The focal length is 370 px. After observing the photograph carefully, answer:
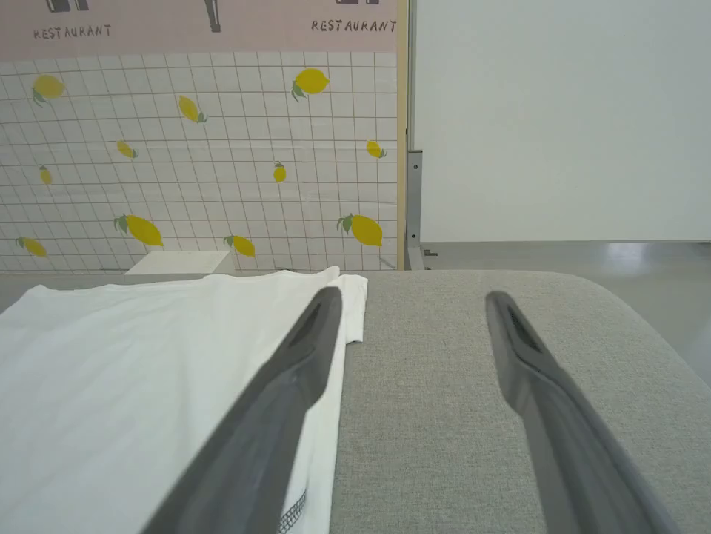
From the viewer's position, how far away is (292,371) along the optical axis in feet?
0.256

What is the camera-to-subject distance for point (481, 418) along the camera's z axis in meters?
0.272

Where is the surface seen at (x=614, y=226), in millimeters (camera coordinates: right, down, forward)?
(835, -130, 1083)

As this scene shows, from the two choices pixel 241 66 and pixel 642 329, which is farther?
pixel 241 66

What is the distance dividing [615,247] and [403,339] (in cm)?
125.9

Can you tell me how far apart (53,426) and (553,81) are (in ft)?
3.733

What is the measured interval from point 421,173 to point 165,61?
0.669 metres

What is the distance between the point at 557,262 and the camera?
1.168 meters

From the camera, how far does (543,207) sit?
3.520 feet

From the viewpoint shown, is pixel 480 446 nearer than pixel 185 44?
Yes

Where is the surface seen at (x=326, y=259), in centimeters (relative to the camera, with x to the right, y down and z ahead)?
(-7.8, -2.0, 103.9)

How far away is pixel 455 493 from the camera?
22.7 centimetres

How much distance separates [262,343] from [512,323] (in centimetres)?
30.4

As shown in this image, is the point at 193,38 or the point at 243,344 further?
the point at 193,38

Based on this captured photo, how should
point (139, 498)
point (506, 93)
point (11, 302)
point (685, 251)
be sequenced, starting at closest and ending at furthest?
1. point (139, 498)
2. point (11, 302)
3. point (506, 93)
4. point (685, 251)

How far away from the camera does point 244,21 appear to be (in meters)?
0.771

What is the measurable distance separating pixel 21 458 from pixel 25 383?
0.286 feet

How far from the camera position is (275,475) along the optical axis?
0.219 feet

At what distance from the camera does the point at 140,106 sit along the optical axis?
88.0 centimetres

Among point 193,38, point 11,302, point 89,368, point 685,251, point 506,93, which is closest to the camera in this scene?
point 89,368

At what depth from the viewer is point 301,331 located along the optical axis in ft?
0.294

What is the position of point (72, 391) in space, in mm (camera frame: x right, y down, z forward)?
(-234, 104, 324)

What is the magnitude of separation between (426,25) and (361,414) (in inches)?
36.50
